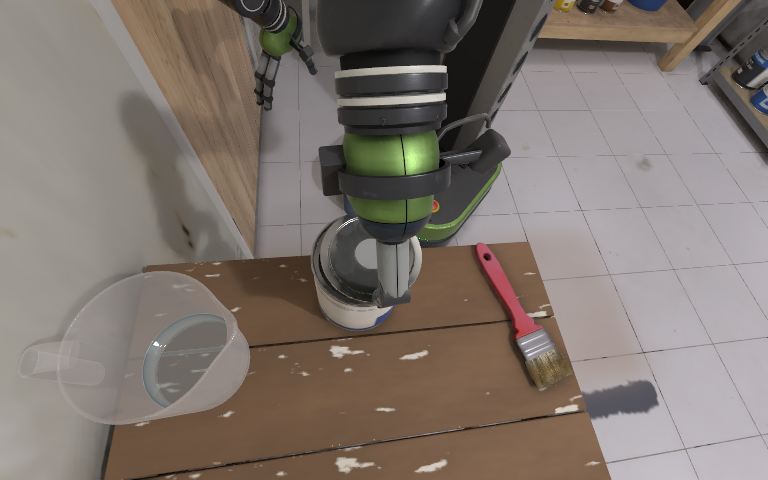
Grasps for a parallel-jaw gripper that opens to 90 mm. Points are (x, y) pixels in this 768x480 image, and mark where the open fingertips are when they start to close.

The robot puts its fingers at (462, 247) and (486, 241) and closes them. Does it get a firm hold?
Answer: No

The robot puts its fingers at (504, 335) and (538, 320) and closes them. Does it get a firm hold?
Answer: Yes

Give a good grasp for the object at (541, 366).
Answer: [[499, 313], [523, 303]]

